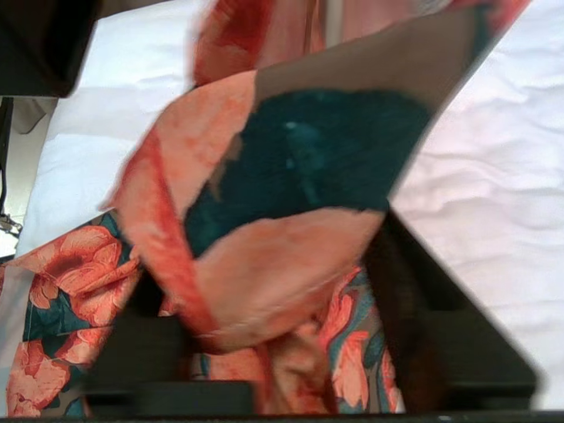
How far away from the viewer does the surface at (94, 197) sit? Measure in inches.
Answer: 18 in
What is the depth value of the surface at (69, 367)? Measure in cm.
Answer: 34 cm
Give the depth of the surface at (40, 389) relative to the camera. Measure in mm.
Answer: 335 mm
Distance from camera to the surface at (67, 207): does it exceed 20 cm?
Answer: yes
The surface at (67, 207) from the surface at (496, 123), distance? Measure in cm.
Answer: 51 cm
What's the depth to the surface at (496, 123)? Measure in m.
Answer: 0.44 m
